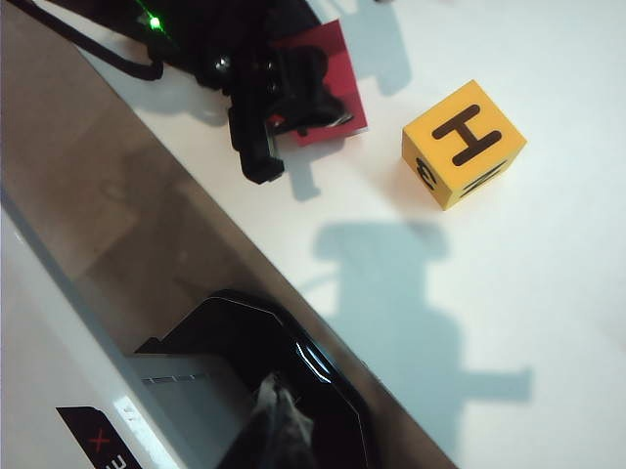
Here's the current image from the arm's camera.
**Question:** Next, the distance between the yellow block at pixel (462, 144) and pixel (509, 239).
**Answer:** 0.077 metres

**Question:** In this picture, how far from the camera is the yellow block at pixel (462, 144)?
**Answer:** 0.258 metres

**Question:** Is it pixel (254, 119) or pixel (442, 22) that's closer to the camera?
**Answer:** pixel (254, 119)

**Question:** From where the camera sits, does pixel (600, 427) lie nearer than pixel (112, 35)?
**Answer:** yes

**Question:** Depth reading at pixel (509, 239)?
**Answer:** 0.292 metres

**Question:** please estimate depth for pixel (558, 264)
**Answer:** 0.284 metres

